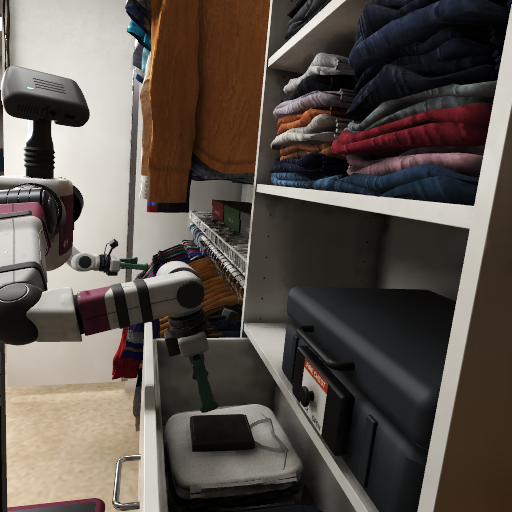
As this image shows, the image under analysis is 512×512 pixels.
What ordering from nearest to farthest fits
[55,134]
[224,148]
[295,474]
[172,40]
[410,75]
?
1. [410,75]
2. [295,474]
3. [172,40]
4. [224,148]
5. [55,134]

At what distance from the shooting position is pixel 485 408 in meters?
0.313

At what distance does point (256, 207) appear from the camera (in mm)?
890

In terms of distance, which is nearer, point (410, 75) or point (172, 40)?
point (410, 75)

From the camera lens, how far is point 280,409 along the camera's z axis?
921 millimetres

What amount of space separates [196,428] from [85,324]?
1.029ft

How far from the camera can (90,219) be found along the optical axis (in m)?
2.243

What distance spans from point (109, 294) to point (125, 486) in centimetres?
152.9

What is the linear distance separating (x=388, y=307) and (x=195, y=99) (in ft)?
2.396

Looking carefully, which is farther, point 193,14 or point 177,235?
point 177,235

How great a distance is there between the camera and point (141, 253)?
2.350 metres

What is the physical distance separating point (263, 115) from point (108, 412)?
2.008m

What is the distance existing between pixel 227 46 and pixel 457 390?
99.6 cm

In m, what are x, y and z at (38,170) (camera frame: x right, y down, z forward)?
(-0.504, -0.198, 0.948)

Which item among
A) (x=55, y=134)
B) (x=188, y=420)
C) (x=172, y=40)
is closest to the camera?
(x=188, y=420)

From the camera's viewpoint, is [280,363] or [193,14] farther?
[193,14]

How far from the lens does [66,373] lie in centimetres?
236.9

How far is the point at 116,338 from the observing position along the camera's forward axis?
241.0 cm

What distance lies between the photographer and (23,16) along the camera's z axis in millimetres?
1982

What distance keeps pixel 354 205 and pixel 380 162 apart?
0.055 meters

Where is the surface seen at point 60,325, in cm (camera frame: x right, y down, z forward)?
(-26.8, 9.5, 56.2)

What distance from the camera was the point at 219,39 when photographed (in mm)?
1036

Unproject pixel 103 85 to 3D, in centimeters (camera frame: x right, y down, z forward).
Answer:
(-79.5, -88.9, 213.4)
